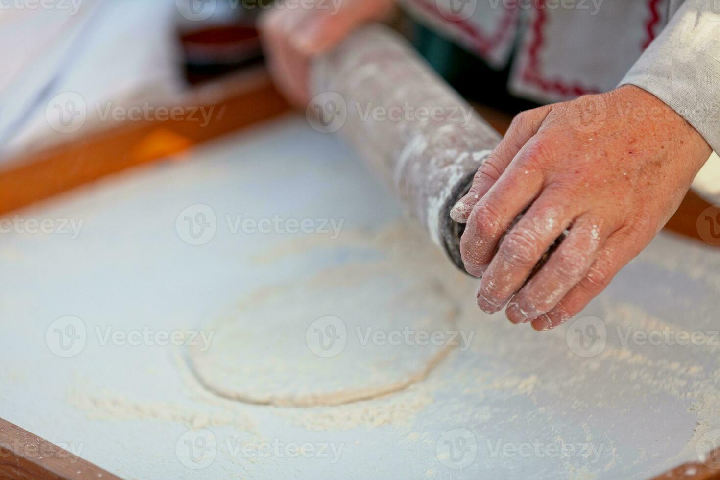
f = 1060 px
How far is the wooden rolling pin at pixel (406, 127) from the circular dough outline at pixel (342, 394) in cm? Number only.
22.5

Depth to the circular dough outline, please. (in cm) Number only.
76.1

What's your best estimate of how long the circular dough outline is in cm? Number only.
18.3

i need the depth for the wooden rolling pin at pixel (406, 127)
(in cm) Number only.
84.8

